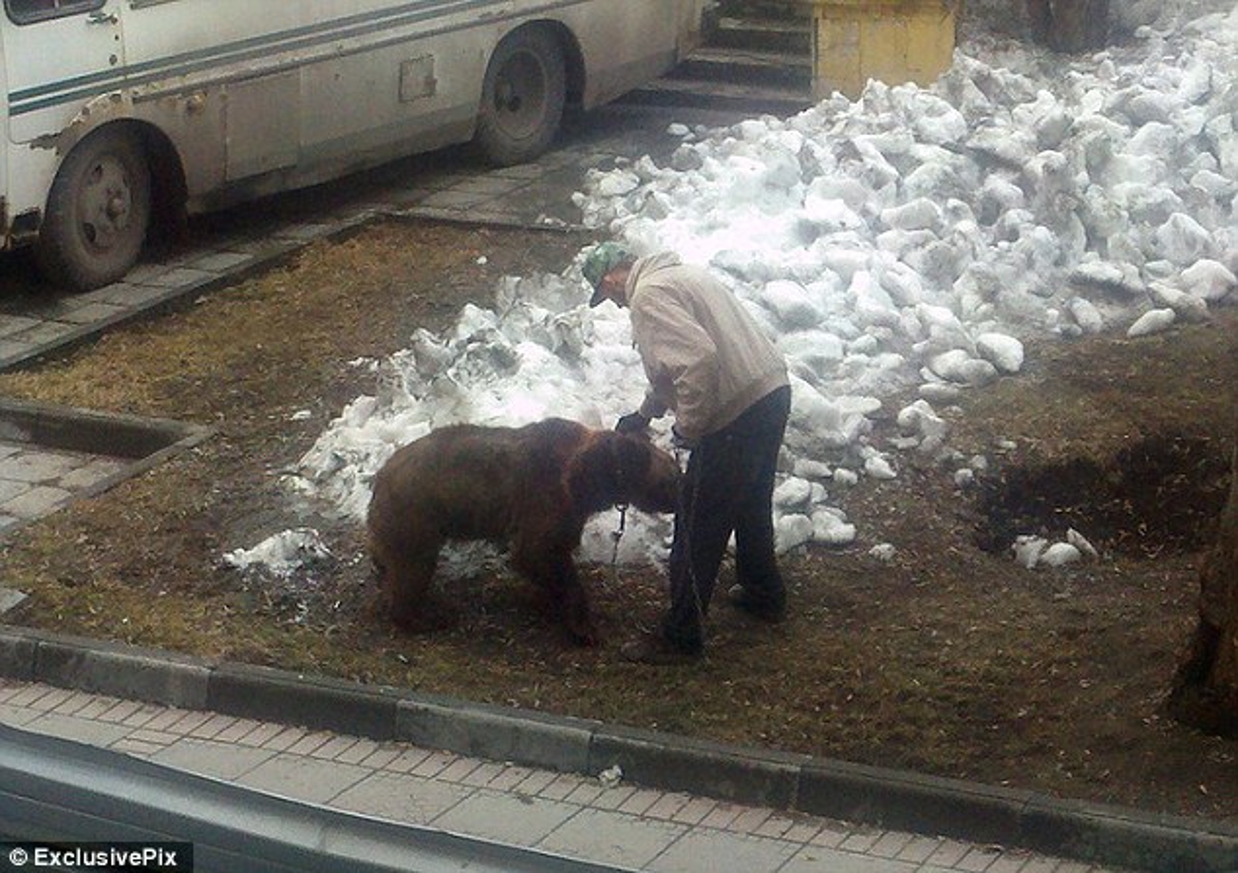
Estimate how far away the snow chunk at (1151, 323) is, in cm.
1035.2
